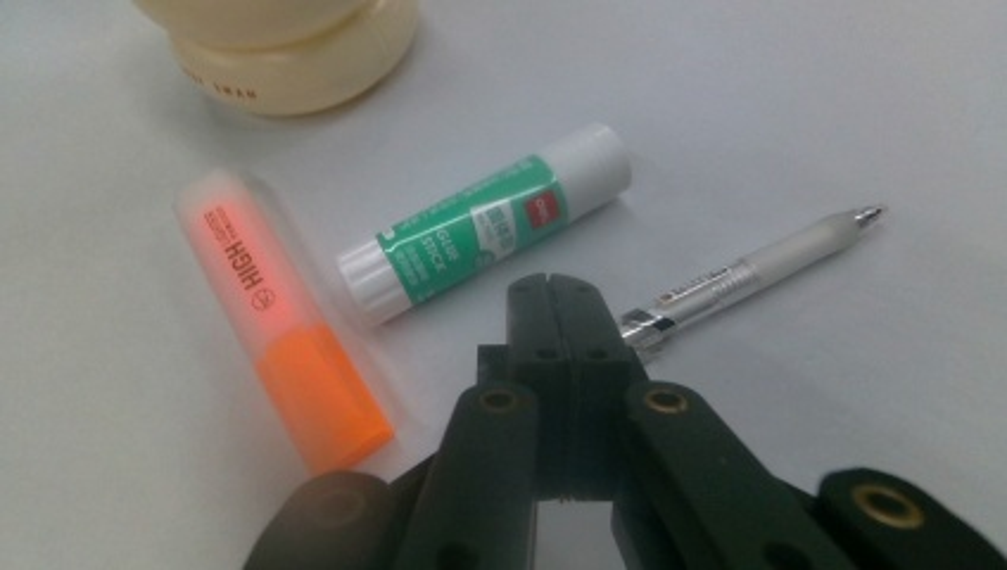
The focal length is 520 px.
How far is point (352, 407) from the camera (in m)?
0.140
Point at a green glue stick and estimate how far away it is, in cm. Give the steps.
Pixel: (533, 198)
Edges: (349, 294), (625, 149)
Size in the image = sqrt((625 - 349)**2 + (294 - 149)**2) = 312 px
Real size ~ 9.5 cm
Distance from the camera = focal length * real size / size in the image = 520 * 9.5 / 312 = 15.8 cm
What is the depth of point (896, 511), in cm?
5.4
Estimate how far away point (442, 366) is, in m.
0.158
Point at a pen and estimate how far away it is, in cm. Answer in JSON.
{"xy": [651, 324], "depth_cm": 15.2}
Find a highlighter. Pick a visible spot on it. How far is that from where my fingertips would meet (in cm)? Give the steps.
Where the fingertips would meet: at (543, 314), depth ~ 11.2 cm
Highlighter: at (317, 388), depth ~ 14.2 cm
Forward = object depth - fingertip depth = 14.2 - 11.2 = 3.0 cm
Right of the fingertips ~ -6.0 cm
Down from the fingertips ~ 2.2 cm
Straight-line distance = sqrt(forward**2 + right**2 + down**2) = sqrt(3.0**2 + (-6.0)**2 + 2.2**2) = 7.1 cm
